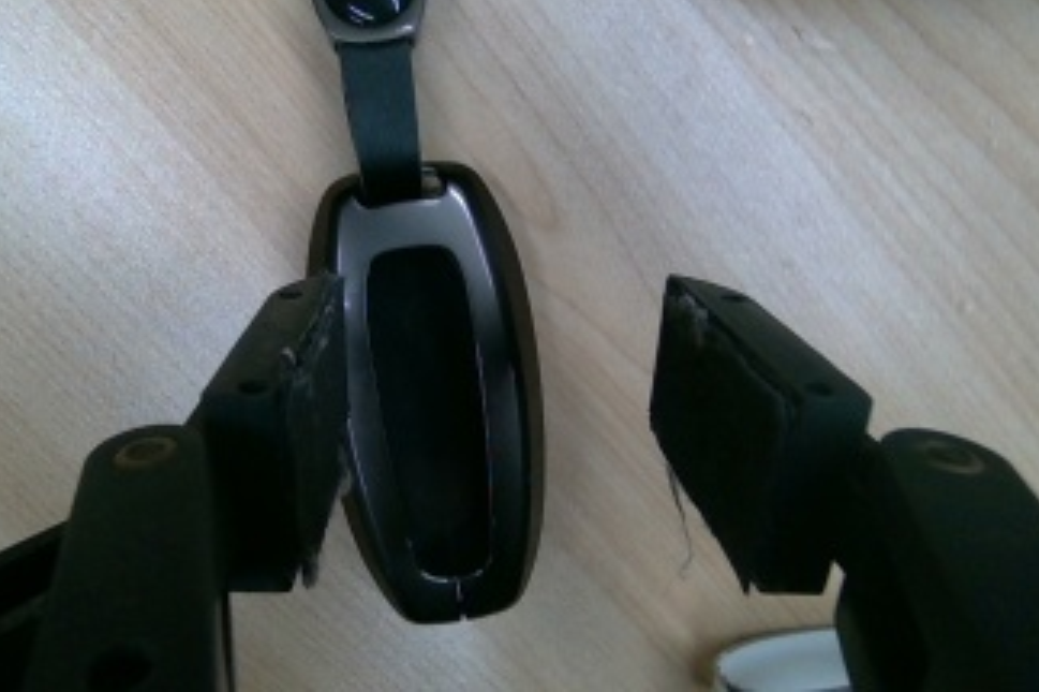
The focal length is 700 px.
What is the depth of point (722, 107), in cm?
13.8
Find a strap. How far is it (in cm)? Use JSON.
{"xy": [377, 69], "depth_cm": 11.8}
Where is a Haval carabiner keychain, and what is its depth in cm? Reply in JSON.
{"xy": [410, 239], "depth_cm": 12.1}
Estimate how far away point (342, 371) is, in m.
0.105
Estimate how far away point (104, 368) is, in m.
0.137
